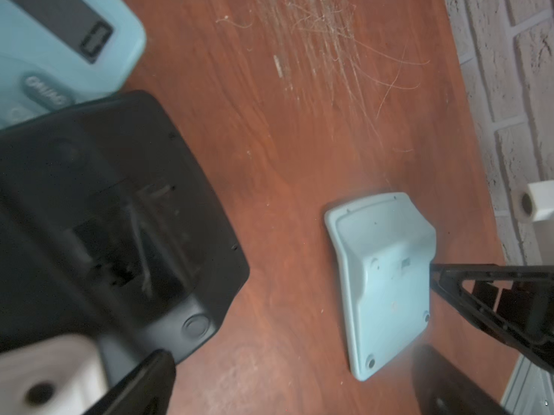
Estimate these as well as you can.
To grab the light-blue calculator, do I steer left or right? left
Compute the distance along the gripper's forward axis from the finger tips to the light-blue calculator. around 6.1 centimetres
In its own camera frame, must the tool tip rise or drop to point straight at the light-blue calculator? up
